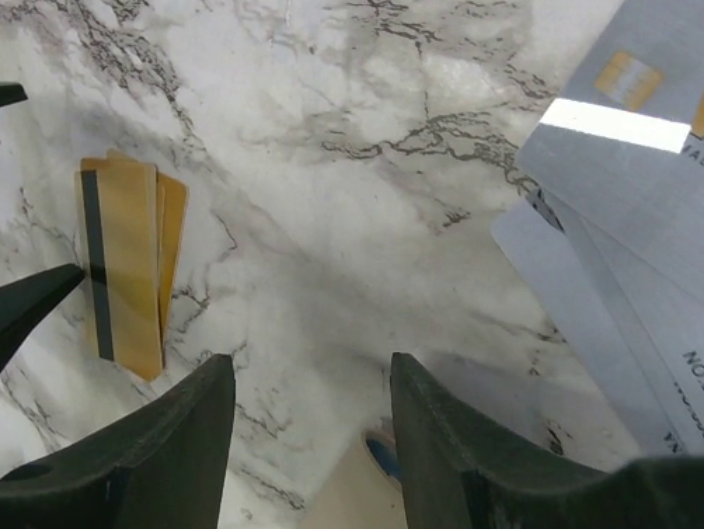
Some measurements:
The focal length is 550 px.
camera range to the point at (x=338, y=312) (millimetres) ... 172
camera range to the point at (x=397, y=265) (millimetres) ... 159
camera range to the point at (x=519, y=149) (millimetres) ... 135
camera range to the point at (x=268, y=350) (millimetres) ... 192
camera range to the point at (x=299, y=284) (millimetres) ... 180
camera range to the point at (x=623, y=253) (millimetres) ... 125
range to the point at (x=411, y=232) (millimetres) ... 155
